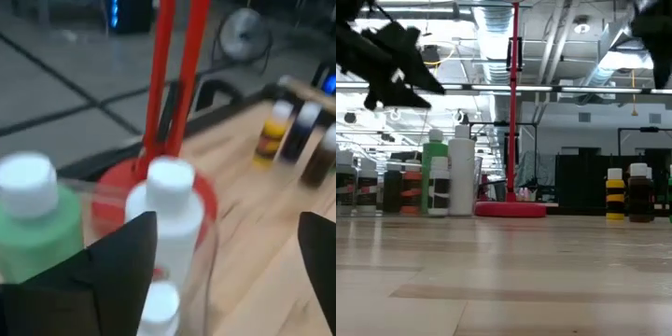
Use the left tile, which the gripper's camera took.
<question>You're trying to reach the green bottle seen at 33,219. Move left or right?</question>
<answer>Left</answer>
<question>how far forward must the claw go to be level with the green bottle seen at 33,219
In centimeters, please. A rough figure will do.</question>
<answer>About 4 cm</answer>
